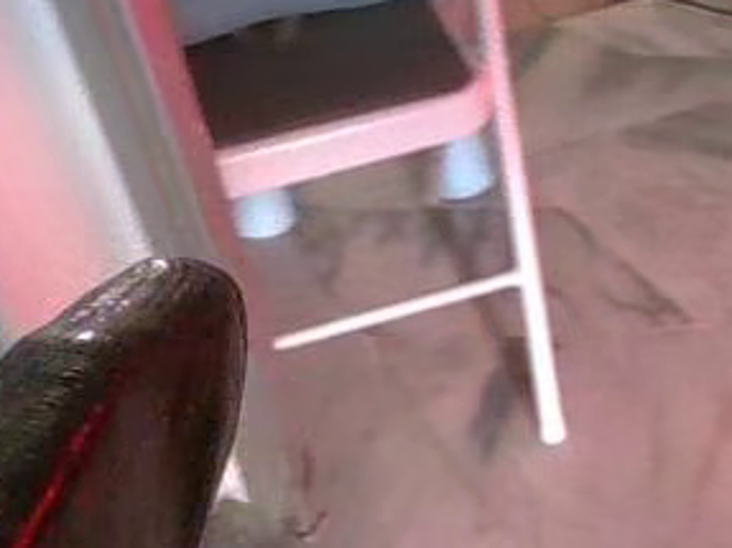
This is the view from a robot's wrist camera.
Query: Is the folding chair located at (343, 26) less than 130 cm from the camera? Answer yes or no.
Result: yes
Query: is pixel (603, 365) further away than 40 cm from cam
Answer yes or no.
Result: yes
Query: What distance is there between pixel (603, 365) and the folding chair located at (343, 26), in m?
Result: Somewhere around 0.444 m.
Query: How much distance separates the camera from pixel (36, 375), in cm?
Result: It's 7.6 cm away.
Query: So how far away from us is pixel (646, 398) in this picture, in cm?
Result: Roughly 100.9 cm from the viewpoint.
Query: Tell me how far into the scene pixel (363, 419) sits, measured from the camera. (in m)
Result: 1.055 m or so.
